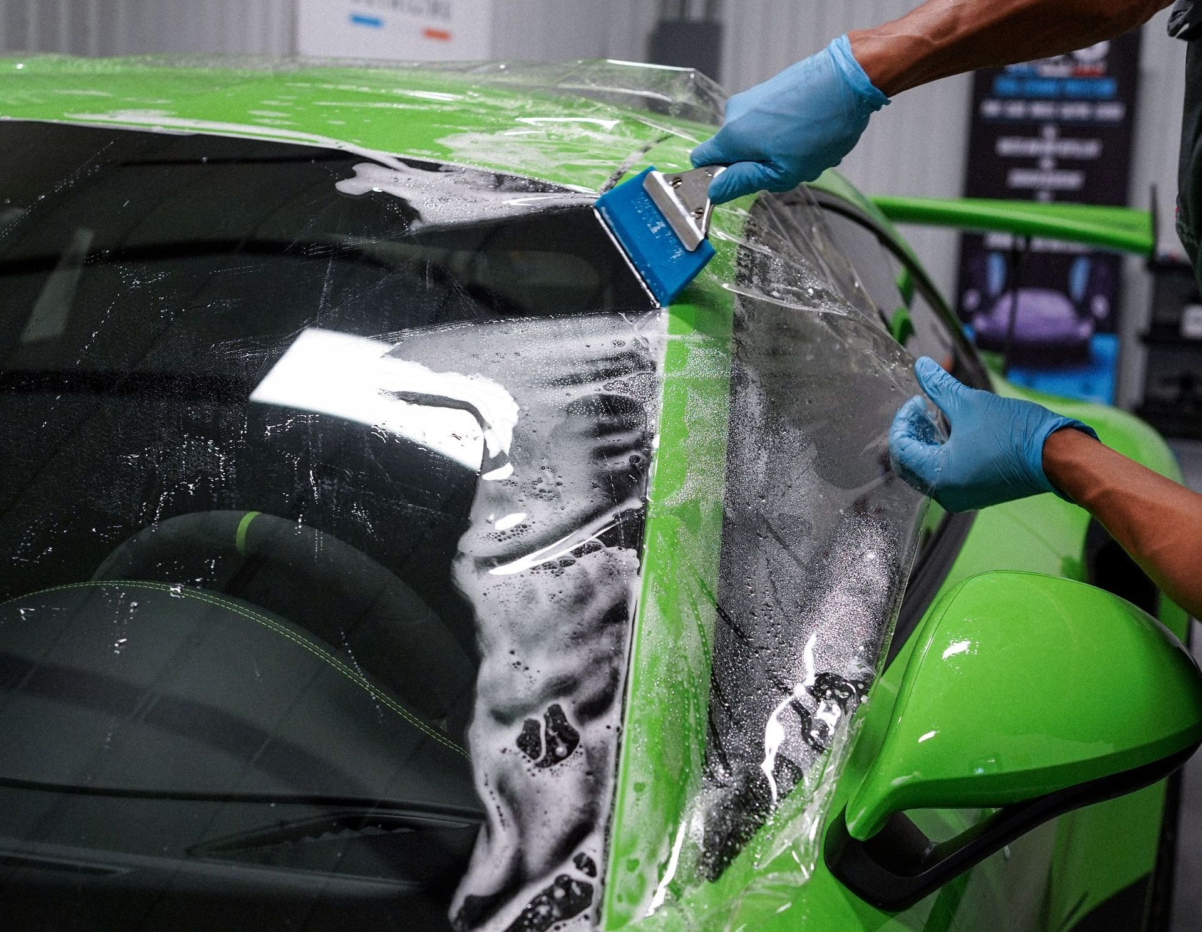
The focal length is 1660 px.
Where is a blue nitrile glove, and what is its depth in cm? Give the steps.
Pixel: (971, 443)
Endpoints: (889, 428), (1097, 438)
Span in the image = √((1097 - 889)² + (438 - 428)²) = 208 px
Actual span ≈ 19.3 cm
Depth = focal length · actual span / span in the image = 1660 · 19.3 / 208 = 154.0 cm
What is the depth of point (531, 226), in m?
1.446
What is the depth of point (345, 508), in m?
1.316
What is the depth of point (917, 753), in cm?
122.5
